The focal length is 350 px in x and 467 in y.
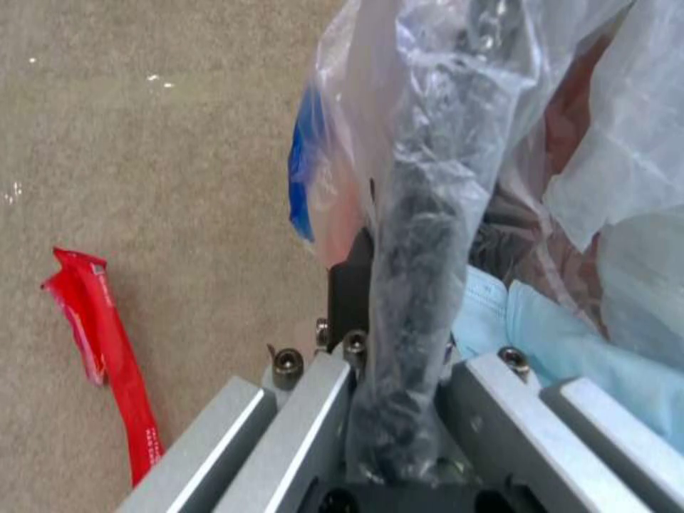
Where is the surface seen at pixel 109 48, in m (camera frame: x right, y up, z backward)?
(-0.353, 0.240, -0.525)

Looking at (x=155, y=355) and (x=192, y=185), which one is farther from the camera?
(x=192, y=185)

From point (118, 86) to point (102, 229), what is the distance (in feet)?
0.568

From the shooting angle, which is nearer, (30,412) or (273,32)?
(30,412)

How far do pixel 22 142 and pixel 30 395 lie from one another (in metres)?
0.260

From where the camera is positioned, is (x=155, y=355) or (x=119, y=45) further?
(x=119, y=45)

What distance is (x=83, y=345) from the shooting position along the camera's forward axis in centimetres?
38.1

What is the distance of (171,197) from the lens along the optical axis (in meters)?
0.480

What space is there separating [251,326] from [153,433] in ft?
0.455

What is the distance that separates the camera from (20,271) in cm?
42.9

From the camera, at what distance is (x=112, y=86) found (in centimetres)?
51.0

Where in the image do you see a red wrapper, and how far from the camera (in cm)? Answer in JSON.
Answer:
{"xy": [107, 356], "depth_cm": 37.8}

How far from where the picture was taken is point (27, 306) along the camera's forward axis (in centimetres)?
42.0

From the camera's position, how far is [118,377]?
0.376 meters

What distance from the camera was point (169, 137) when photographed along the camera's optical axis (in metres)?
0.502

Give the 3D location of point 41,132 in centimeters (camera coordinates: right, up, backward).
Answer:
(-41.5, 13.1, -47.8)

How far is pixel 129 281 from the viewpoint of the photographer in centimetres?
44.4

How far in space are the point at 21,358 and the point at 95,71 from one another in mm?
316
